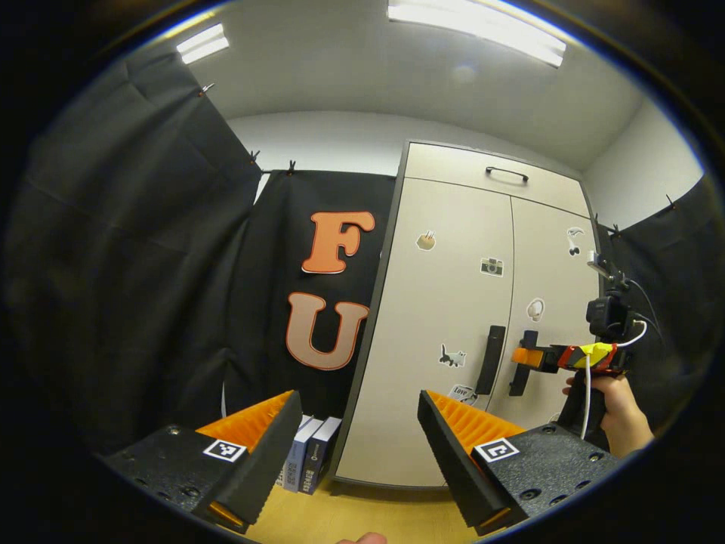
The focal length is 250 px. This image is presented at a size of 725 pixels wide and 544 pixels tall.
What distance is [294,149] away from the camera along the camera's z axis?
1.476 m

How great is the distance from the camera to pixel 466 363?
0.371 meters

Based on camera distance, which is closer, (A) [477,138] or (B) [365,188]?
(B) [365,188]

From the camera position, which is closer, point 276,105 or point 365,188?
point 365,188

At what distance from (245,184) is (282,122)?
1362 mm

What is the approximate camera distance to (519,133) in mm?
1501

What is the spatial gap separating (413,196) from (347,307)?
1.602 ft

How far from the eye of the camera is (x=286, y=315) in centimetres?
83.5

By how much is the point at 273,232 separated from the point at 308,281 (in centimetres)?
27.8

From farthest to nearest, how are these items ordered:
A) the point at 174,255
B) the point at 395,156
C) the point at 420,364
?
the point at 395,156
the point at 174,255
the point at 420,364

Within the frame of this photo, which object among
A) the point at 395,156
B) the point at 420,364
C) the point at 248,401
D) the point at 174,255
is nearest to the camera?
the point at 420,364

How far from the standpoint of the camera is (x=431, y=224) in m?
0.459

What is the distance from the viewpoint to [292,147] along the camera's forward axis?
4.959ft

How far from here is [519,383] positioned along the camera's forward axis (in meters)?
0.317

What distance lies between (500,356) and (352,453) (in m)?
0.353

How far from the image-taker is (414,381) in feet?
1.227

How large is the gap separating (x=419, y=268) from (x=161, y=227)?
627 millimetres

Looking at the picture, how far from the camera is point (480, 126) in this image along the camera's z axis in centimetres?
160.3

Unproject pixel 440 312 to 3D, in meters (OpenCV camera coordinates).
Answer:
(0.137, 0.080, 0.402)

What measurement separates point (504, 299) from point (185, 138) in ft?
2.897

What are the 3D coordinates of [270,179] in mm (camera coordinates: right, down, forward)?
(-429, -494, 1001)

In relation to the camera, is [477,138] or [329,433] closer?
[329,433]

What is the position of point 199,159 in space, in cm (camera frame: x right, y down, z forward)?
(-48.4, -38.3, 52.6)
